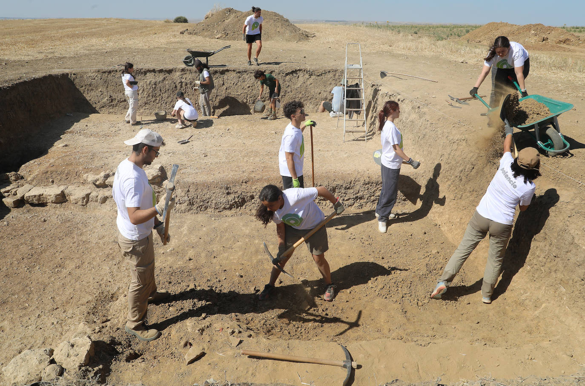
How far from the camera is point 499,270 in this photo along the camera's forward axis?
13.5ft

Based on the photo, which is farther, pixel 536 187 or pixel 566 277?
pixel 536 187

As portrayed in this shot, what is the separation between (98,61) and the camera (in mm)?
12664

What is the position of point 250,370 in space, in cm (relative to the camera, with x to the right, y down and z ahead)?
(-39, 166, 327)

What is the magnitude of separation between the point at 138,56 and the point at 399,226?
498 inches

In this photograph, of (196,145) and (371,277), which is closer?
(371,277)

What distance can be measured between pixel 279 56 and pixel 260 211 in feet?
39.7

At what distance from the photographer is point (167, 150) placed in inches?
325

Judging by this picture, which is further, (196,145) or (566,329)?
(196,145)

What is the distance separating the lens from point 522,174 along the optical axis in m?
3.68

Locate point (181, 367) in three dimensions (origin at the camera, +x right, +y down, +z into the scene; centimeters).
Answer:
(-108, 169, 338)

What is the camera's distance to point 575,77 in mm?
9156

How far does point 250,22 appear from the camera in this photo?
459 inches

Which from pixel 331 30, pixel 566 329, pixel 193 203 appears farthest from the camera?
pixel 331 30

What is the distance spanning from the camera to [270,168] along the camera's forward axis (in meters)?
7.16

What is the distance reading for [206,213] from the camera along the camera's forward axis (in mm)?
6645

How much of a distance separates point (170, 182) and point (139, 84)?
31.2ft

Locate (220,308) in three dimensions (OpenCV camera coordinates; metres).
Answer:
(-0.92, 1.48, 4.50)

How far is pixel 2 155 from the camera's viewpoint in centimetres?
816

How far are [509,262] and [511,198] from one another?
123cm

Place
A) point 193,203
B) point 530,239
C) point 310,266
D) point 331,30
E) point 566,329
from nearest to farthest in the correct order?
point 566,329, point 530,239, point 310,266, point 193,203, point 331,30

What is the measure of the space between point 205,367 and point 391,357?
1.85m

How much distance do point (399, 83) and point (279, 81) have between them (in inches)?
162
